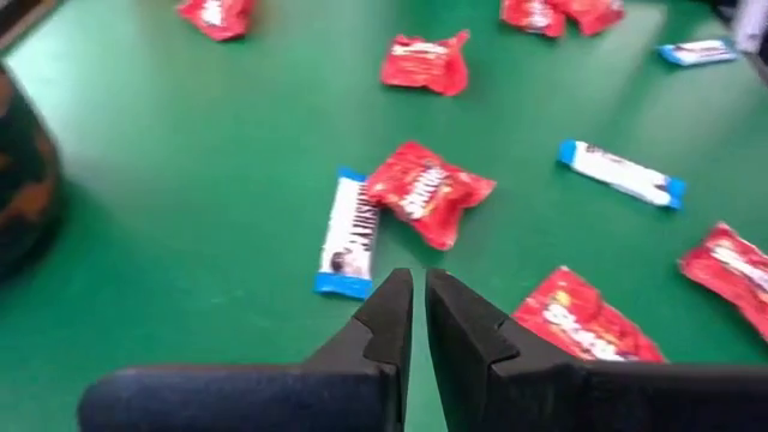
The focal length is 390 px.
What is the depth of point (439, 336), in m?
0.086
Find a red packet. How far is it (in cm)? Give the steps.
Position in the image: (423, 186)
Edge pixels: (386, 160), (462, 213)
Size in pixels = √((462 − 386)² + (213 − 160)²) = 93 px
True size ≈ 6.5 cm
Distance from the camera = focal length × true size ÷ size in pixels = 390 × 6.5 ÷ 93 = 27.3 cm
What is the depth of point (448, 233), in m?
0.250
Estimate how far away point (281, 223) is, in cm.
25.4
